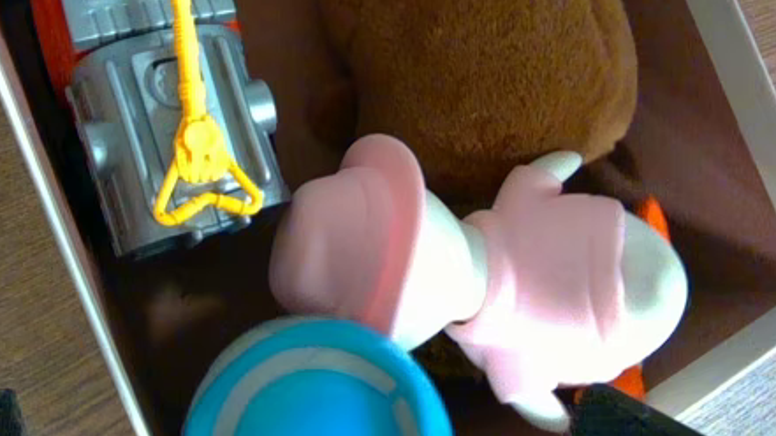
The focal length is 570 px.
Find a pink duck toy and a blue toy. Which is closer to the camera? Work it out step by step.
Pink duck toy: pixel (548, 282), depth ≈ 14.6 cm
Blue toy: pixel (317, 433), depth ≈ 11.3 cm
Comparison: 11.3 < 14.6
Answer: blue toy
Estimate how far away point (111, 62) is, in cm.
13.3
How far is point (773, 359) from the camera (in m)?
0.27
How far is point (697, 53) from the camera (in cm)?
17.4
